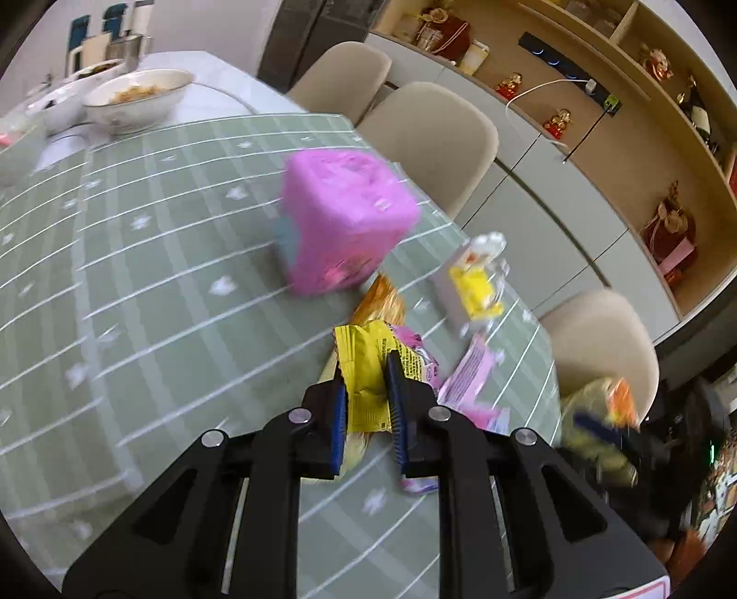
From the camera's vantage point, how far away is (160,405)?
131 mm

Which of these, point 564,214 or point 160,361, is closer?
point 160,361

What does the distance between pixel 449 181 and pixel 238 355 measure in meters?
0.754

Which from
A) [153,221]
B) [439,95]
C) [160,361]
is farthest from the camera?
[439,95]

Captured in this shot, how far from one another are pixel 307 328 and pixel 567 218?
36.34 inches

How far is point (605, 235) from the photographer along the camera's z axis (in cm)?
65.8

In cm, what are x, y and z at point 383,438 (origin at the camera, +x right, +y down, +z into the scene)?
(1.3, 10.2, 18.2)

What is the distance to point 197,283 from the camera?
187 millimetres

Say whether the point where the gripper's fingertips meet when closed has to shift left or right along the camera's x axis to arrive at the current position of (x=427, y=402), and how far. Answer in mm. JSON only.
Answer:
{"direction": "right", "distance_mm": 20}

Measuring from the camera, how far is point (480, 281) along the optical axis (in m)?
0.279

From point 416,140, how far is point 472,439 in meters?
0.858

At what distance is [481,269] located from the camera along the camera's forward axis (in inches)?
11.41

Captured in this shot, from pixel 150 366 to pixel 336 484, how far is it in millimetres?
142

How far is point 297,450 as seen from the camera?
66 mm

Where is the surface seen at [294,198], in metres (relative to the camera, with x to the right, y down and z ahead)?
(-0.046, -0.061, 0.170)

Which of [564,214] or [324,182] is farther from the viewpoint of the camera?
[564,214]

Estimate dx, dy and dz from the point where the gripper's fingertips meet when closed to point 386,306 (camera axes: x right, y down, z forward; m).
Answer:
(0.015, -0.026, 0.075)

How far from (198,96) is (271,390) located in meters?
0.502

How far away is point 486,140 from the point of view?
26.26 inches

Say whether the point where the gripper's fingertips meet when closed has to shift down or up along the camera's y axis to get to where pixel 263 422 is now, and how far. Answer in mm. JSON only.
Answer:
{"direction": "down", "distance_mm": 45}

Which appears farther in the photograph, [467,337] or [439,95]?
[439,95]

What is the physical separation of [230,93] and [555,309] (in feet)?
2.157

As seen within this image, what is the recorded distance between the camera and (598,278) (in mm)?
727

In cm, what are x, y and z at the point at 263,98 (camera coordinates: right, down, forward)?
(-18.8, -35.9, 40.6)

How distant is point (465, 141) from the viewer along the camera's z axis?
69.2 centimetres

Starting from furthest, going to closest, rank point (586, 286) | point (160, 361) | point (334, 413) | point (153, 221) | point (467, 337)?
1. point (586, 286)
2. point (467, 337)
3. point (153, 221)
4. point (160, 361)
5. point (334, 413)

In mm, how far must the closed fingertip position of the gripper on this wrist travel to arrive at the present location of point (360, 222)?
79
